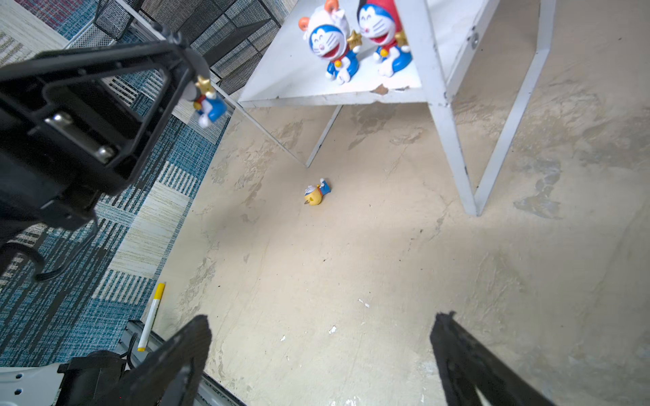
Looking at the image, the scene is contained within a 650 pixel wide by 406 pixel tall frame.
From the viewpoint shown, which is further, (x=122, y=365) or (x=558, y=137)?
(x=122, y=365)

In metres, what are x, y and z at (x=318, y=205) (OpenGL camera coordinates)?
(-0.005, -0.009, -0.376)

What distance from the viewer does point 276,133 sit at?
0.574 meters

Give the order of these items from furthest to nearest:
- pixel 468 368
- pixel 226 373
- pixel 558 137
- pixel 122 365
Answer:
pixel 122 365 → pixel 226 373 → pixel 558 137 → pixel 468 368

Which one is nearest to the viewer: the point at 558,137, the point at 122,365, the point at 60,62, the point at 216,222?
the point at 60,62

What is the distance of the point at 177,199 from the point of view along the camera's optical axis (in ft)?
2.458

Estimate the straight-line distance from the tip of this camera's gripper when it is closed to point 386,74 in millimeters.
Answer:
145

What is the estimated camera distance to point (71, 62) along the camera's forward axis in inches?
4.34

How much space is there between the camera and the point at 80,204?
12.3 centimetres

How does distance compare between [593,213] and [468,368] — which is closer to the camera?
[468,368]

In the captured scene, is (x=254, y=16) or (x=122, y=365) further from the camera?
(x=254, y=16)

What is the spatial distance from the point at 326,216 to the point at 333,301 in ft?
0.384

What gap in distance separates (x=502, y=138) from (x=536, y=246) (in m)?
0.113

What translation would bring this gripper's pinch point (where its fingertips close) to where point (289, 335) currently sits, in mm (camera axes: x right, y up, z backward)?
(-42, -118, -211)

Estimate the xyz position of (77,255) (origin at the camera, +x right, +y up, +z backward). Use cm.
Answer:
(-60.5, -12.8, -56.7)

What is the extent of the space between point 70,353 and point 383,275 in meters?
0.771

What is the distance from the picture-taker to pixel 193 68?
13.5 cm

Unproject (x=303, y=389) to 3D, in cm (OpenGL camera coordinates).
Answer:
(-2.1, -20.5, -26.4)

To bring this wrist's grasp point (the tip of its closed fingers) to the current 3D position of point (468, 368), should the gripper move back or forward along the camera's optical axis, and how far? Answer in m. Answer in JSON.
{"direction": "back", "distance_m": 0.021}

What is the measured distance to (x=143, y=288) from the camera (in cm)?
66.4

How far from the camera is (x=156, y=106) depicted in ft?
0.440

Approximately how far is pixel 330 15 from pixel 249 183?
0.446m

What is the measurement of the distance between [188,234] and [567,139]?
2.435ft

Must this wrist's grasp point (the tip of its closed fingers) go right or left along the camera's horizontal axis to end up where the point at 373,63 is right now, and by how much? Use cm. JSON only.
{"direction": "right", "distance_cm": 3.9}

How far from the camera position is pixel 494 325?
0.192m

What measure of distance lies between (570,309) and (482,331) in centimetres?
6.2

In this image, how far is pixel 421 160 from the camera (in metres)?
0.298
